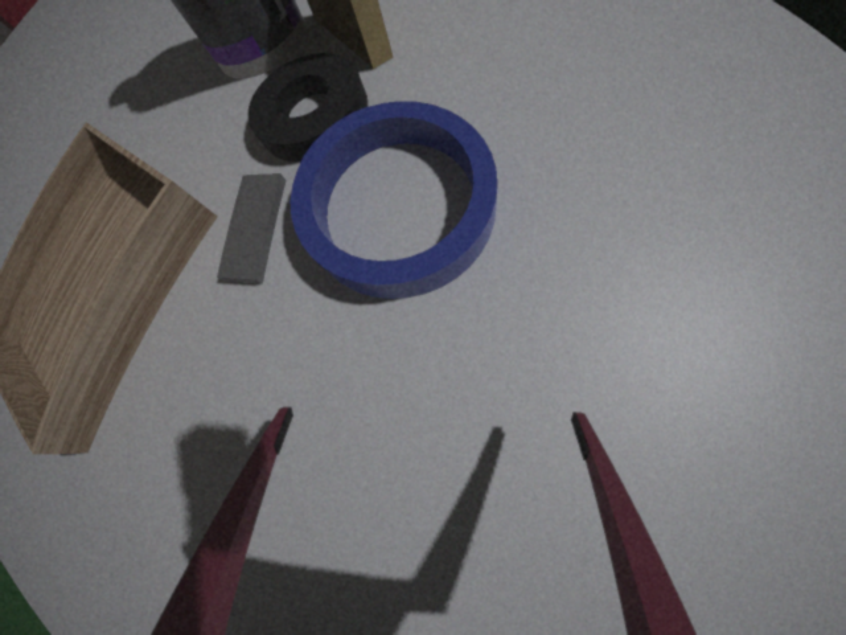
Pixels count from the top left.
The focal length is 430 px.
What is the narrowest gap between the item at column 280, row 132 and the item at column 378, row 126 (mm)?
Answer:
4
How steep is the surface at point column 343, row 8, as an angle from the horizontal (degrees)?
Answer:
90
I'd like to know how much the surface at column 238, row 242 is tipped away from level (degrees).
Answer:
0
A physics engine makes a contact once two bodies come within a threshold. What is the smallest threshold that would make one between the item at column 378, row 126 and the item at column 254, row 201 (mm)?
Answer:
18
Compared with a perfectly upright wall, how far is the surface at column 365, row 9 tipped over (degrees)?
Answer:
0
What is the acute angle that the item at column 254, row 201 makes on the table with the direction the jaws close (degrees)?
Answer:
85
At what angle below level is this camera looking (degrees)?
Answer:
76
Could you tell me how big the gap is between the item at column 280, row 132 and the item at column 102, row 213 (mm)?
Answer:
48
